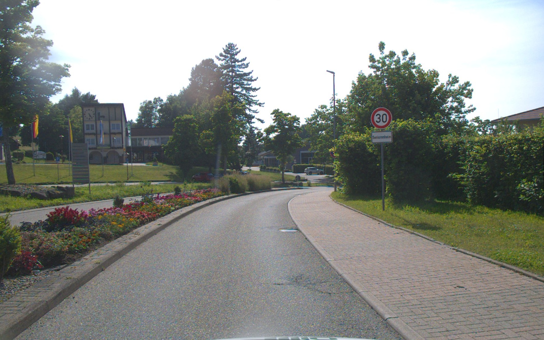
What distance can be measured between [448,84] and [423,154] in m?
13.0

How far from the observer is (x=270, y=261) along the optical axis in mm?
7749

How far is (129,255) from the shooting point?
27.4ft

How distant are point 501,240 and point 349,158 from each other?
14.1 metres

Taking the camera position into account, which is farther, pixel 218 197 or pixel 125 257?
pixel 218 197

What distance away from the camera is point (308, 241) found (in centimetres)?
981

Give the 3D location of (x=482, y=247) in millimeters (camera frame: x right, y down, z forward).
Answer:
(3460, 1279, 7691)

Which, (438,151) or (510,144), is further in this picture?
(438,151)

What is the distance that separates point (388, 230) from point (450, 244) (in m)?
2.40

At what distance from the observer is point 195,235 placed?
10.9 m

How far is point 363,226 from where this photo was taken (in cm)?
1140

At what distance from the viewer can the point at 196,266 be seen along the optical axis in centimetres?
739

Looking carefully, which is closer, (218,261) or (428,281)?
(428,281)

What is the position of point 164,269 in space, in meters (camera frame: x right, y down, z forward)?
(-1.76, 1.53, 7.16)

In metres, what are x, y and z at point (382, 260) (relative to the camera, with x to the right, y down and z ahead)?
(1.72, 1.44, 7.46)

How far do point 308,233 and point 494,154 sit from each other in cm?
713

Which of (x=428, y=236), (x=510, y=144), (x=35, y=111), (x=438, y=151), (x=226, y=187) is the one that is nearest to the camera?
(x=428, y=236)

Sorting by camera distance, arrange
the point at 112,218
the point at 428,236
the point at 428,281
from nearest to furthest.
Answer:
the point at 428,281 → the point at 428,236 → the point at 112,218

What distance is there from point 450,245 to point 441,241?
11.1 inches

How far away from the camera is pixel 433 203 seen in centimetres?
1532

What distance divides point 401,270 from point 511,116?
170 ft

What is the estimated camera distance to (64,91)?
22278 millimetres

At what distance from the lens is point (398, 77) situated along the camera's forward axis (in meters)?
28.0
